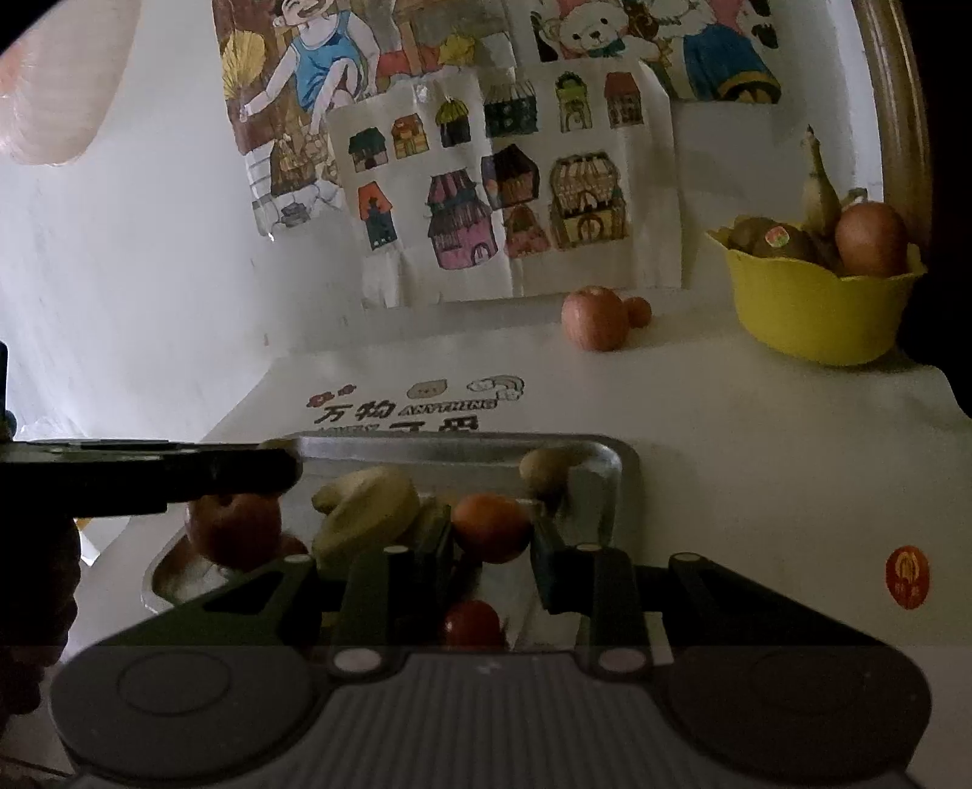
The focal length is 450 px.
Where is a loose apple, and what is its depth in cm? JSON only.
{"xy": [593, 318], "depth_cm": 39.5}
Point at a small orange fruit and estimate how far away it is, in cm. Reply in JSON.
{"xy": [491, 528], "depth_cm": 13.1}
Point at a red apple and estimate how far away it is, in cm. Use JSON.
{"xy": [233, 528], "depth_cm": 23.1}
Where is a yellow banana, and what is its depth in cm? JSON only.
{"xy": [364, 509], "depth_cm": 19.5}
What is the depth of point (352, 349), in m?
0.56
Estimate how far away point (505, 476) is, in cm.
29.2
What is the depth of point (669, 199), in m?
0.40
